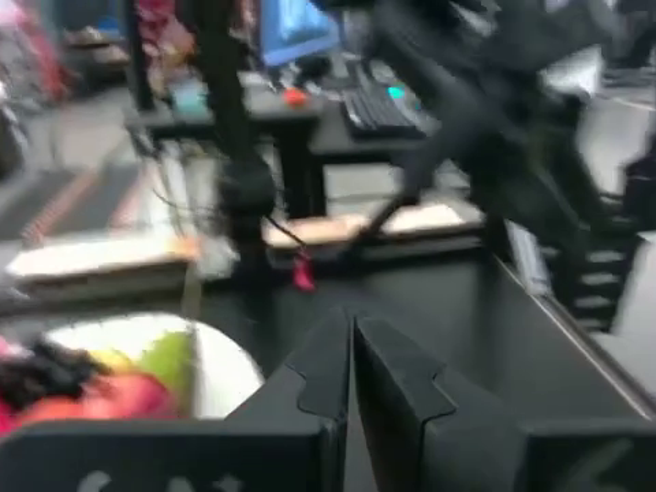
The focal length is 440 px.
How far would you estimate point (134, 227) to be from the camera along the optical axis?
273.8 cm

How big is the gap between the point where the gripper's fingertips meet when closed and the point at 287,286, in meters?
0.510

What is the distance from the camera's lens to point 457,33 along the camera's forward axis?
0.285 meters

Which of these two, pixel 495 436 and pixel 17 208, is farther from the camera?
pixel 17 208

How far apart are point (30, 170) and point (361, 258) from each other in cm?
428.9

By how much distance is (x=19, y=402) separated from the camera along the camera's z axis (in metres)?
0.348

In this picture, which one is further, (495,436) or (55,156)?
(55,156)

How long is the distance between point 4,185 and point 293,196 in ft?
12.036

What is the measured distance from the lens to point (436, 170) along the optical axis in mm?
231

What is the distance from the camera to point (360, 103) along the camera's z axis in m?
1.154

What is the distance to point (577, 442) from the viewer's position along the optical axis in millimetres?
35

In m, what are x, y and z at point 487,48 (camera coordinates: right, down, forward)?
(0.096, -0.120, 0.273)

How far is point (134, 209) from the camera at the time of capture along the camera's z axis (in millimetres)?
2963

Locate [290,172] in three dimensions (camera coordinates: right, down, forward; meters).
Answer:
(-0.087, -0.166, 1.010)

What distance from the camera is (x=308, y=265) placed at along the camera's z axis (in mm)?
630

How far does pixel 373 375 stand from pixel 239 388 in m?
0.402

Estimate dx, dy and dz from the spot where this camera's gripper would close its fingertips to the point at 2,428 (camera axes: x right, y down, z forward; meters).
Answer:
(-0.248, 0.115, 0.204)

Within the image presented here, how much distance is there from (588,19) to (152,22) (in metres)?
0.940

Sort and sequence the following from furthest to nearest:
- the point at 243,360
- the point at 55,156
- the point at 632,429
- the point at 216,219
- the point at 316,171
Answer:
the point at 55,156, the point at 316,171, the point at 216,219, the point at 243,360, the point at 632,429

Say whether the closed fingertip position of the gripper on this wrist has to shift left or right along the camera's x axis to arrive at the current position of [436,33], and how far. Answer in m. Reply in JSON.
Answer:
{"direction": "right", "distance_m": 0.064}

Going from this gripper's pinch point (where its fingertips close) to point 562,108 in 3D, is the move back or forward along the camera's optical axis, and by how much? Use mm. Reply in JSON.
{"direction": "forward", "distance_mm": 200}

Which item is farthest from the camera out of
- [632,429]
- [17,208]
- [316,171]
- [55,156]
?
[55,156]

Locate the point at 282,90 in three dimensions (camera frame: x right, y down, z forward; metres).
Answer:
(-0.112, -0.372, 1.060)

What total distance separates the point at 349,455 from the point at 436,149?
0.908 feet

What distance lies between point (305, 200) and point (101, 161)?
11.320 feet

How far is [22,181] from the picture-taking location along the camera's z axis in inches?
141.89

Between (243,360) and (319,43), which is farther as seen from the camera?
(319,43)
